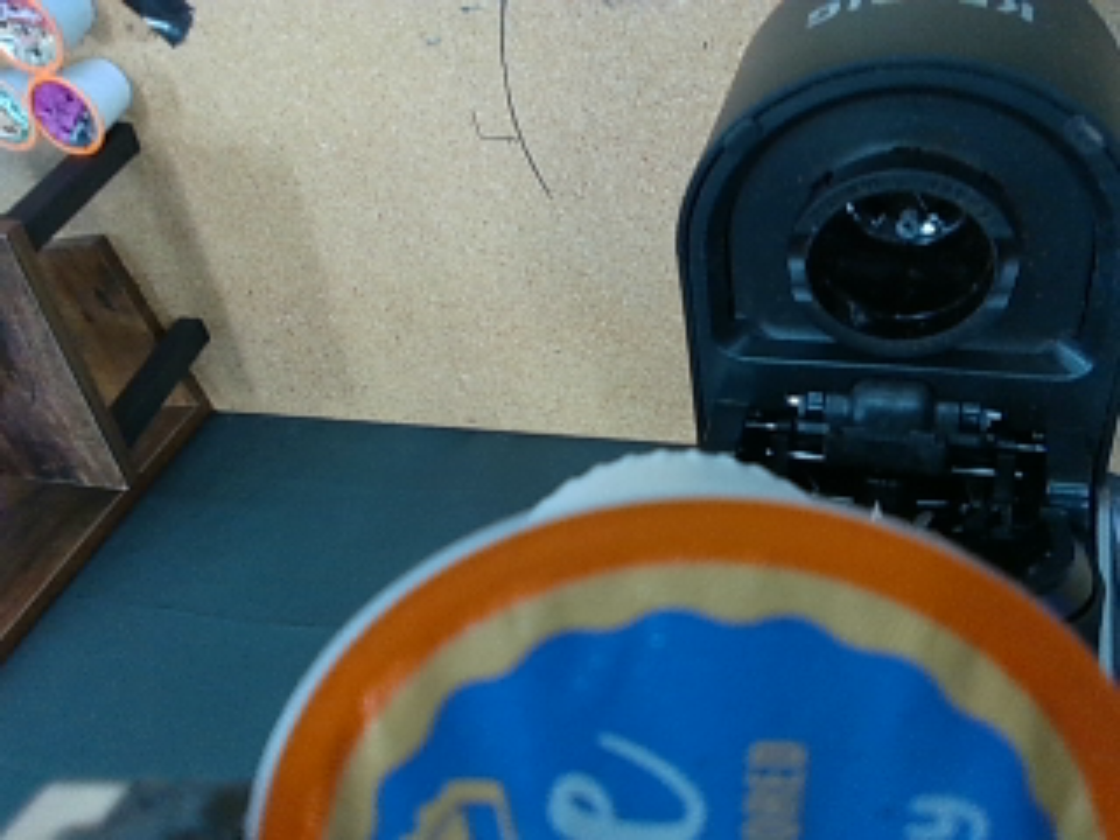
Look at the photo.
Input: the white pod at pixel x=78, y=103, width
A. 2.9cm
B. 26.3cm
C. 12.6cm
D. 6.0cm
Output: D
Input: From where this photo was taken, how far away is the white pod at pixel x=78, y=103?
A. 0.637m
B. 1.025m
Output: A
